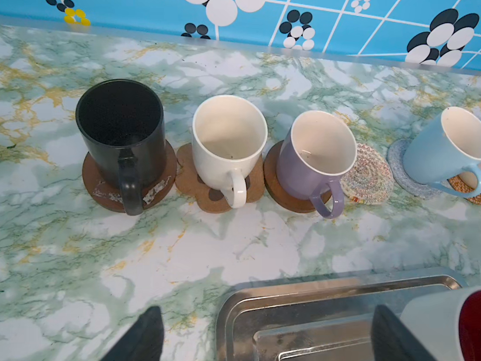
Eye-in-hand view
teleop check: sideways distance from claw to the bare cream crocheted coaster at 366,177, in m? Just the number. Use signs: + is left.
-0.165

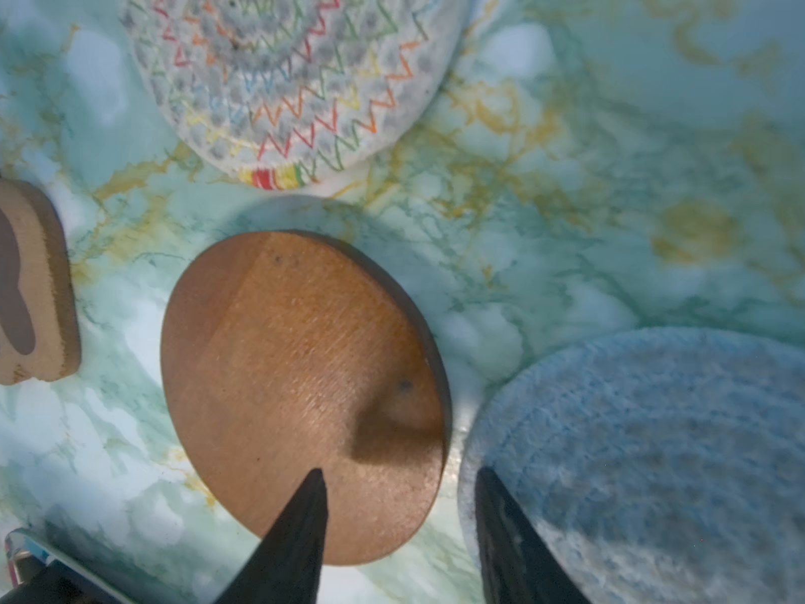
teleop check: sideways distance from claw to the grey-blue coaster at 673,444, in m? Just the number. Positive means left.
-0.066

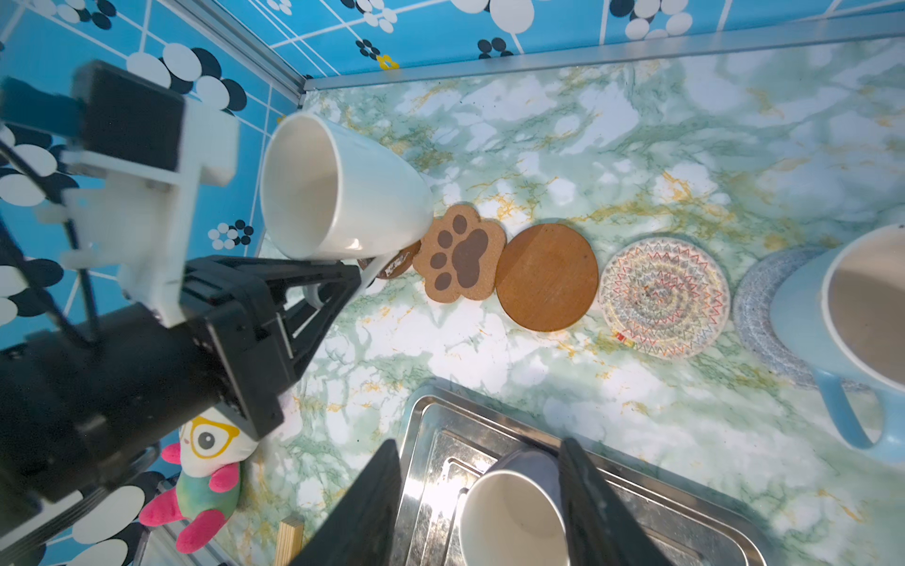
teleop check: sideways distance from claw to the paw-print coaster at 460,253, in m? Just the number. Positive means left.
+0.013

